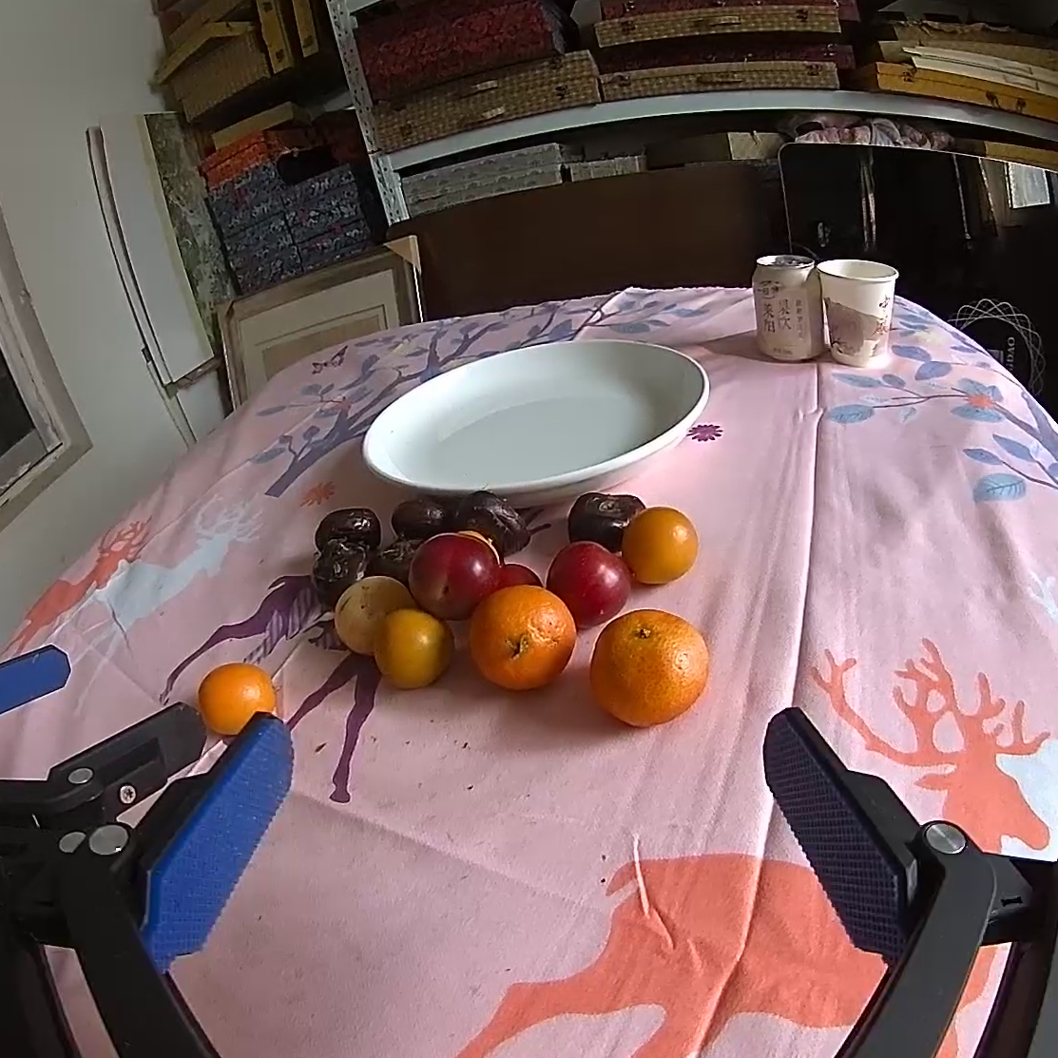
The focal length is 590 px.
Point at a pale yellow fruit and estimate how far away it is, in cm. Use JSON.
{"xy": [371, 600], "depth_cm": 28.1}
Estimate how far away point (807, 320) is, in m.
0.442
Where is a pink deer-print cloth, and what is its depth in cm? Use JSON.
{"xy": [497, 909], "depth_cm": 16.9}
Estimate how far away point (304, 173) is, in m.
1.346
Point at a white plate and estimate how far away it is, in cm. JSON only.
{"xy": [539, 424], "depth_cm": 44.5}
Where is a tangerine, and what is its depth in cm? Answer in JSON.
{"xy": [650, 660], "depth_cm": 20.6}
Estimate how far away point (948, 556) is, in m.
0.245
